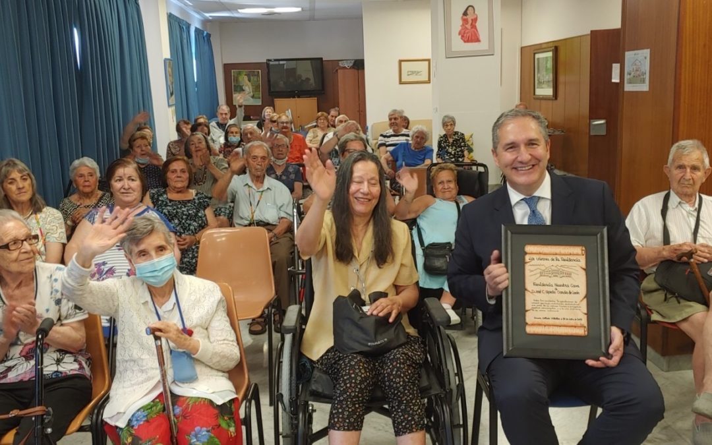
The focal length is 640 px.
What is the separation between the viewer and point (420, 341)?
7.86ft

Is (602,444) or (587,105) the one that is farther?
(587,105)

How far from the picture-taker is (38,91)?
4473mm

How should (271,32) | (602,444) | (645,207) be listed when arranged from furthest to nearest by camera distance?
(271,32)
(645,207)
(602,444)

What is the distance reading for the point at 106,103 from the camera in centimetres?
605

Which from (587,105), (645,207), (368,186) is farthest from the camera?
(587,105)

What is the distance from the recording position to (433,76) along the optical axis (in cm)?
823

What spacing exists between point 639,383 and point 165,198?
2.90 metres

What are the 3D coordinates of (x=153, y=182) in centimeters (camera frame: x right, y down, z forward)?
(-163, -32, 517)

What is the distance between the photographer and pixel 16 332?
7.01 feet

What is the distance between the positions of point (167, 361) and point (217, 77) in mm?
13393

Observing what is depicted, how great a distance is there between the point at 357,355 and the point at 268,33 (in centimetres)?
1348

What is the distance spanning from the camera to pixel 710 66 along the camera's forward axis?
3291 millimetres

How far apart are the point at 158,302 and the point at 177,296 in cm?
7

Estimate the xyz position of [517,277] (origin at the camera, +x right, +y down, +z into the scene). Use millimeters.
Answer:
(497, 168, 1974)

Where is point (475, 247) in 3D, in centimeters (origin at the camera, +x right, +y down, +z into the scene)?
(41, 9, 223)

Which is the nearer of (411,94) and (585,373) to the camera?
(585,373)

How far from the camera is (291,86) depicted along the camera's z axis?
576 inches

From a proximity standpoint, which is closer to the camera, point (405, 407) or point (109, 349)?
point (405, 407)

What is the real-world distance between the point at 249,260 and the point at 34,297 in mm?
1288

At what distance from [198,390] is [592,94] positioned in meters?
6.80

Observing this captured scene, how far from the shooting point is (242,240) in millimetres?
3375

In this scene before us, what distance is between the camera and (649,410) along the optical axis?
6.20 feet
